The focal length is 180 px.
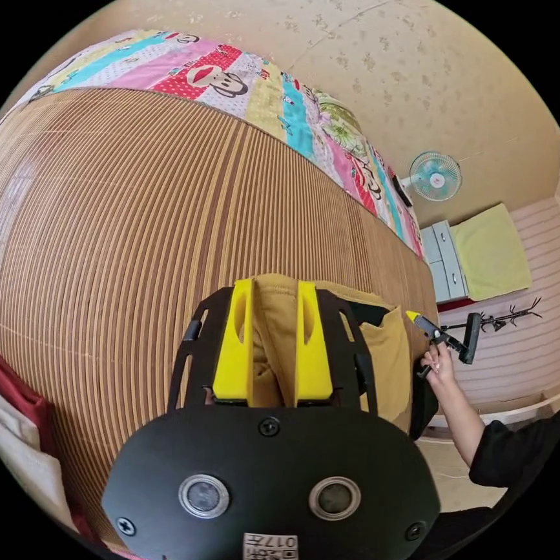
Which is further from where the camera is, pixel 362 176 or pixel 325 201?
pixel 362 176

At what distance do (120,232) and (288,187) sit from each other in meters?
0.306

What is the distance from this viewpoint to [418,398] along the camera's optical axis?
0.561 metres

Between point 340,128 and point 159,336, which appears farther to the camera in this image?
point 340,128

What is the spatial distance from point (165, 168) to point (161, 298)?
0.615 ft

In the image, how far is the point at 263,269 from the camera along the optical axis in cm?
26.4

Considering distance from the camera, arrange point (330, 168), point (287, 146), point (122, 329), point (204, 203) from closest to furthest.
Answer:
point (122, 329)
point (204, 203)
point (287, 146)
point (330, 168)

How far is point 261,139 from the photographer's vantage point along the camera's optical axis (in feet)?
1.101

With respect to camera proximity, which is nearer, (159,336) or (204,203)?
(159,336)

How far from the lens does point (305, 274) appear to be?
31.4 centimetres

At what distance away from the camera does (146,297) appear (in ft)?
0.547

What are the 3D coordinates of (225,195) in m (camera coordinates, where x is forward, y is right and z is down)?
(0.254, -0.082, -0.129)

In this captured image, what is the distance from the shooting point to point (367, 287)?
0.453 meters

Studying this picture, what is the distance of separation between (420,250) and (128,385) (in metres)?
1.533

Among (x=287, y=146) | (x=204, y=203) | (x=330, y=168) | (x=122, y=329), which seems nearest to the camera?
(x=122, y=329)

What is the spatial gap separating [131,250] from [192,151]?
0.190 meters

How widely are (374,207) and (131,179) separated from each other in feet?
2.645

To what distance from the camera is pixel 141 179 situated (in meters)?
0.181

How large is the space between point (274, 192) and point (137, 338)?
31.3 cm

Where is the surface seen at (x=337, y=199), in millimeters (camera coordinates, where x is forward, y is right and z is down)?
(474, 163, -227)

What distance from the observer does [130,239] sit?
166 mm

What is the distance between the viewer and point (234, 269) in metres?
0.236

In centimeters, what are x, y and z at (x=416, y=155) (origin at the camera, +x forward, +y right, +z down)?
(106.4, 116.5, -107.0)
